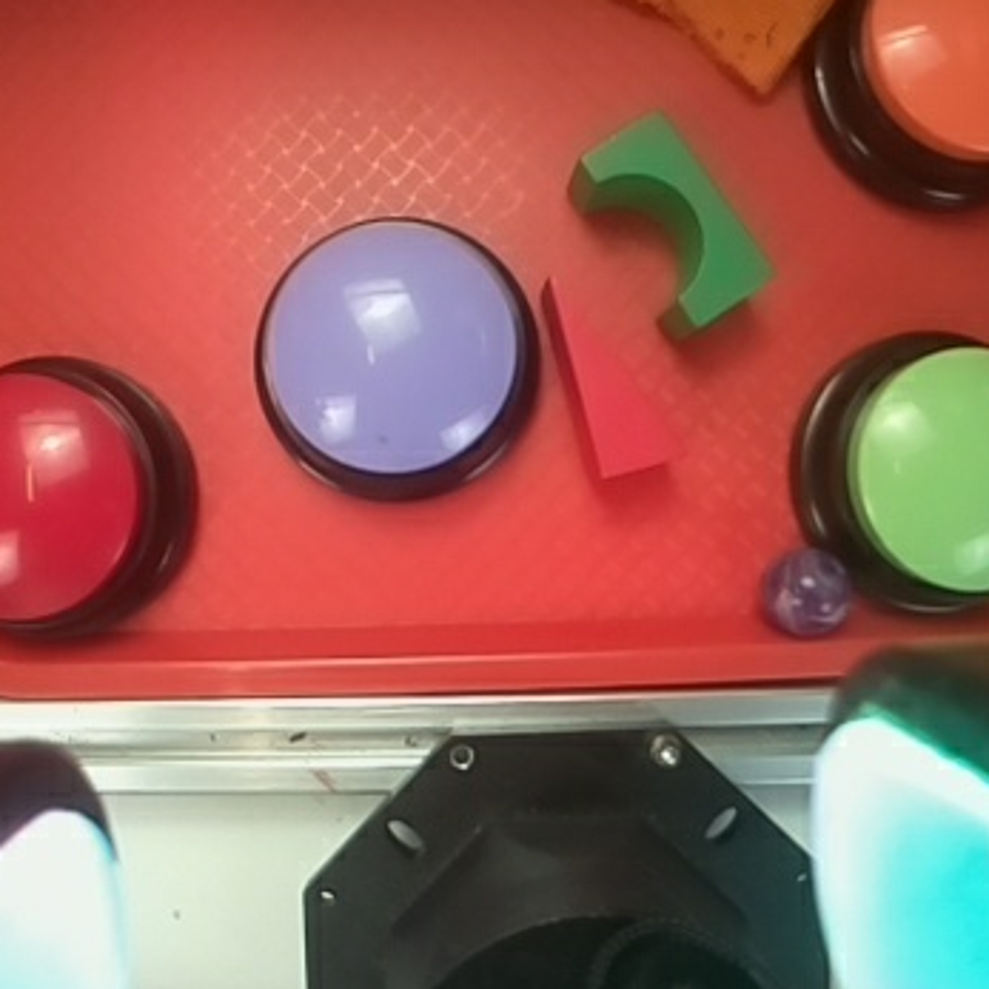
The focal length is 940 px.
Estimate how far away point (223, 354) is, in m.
0.30
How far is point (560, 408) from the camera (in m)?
0.30
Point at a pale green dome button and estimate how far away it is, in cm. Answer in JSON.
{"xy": [970, 468], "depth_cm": 26.4}
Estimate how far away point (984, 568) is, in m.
0.27
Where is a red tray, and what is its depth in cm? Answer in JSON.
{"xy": [189, 52], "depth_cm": 30.5}
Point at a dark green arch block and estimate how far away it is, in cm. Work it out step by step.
Pixel: (676, 223)
Edge pixels: (608, 141), (729, 311)
Apparent size = √((729 − 608)² + (311 − 141)²) = 209 px
True size ≈ 6.1 cm
Depth = focal length × true size ÷ apparent size = 940 × 6.1 ÷ 209 = 27.4 cm
